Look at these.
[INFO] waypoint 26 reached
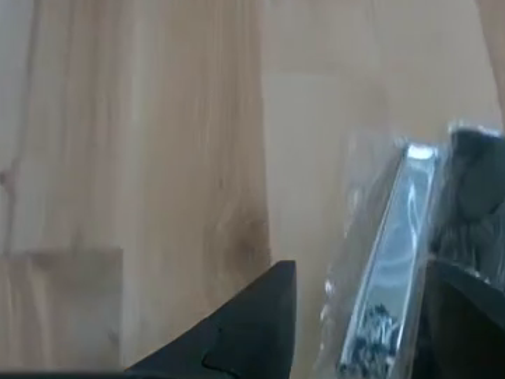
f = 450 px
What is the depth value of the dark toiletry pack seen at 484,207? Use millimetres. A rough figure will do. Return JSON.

{"estimate_mm": 141}

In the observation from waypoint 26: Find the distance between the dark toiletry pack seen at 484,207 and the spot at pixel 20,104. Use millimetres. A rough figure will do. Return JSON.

{"estimate_mm": 155}

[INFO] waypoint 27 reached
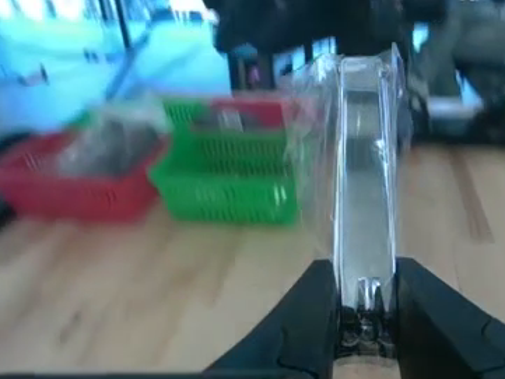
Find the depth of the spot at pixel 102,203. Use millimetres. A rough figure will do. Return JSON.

{"estimate_mm": 472}

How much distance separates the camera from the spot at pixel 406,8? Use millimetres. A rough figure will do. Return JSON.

{"estimate_mm": 256}

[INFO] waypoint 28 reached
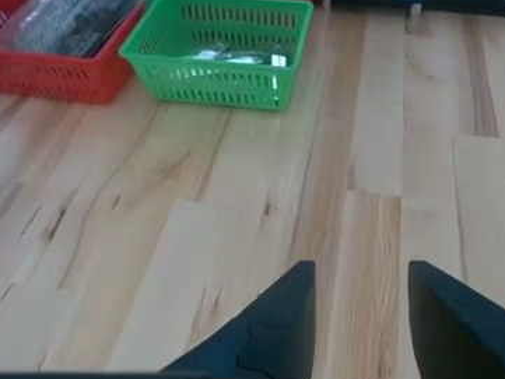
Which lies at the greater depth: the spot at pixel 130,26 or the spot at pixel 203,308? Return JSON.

{"estimate": "spot at pixel 130,26"}

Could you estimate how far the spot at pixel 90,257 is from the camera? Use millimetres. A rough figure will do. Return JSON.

{"estimate_mm": 342}

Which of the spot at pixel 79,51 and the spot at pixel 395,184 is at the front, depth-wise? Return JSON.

{"estimate": "spot at pixel 395,184"}

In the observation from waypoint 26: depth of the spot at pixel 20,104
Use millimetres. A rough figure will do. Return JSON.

{"estimate_mm": 159}

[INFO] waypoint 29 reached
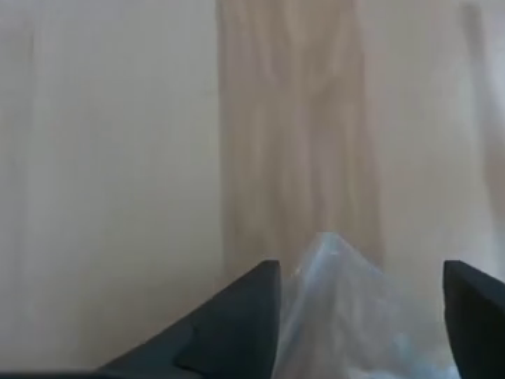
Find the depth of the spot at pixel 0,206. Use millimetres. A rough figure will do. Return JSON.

{"estimate_mm": 107}

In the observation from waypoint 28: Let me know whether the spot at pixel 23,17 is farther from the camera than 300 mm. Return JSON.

{"estimate": true}

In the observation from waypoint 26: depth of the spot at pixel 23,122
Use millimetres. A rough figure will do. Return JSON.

{"estimate_mm": 157}

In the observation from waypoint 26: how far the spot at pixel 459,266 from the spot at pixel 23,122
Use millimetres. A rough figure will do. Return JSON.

{"estimate_mm": 146}

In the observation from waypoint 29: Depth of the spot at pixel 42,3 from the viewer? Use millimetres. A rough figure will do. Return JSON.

{"estimate_mm": 119}

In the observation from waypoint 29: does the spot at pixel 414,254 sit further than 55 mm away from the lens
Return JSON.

{"estimate": true}

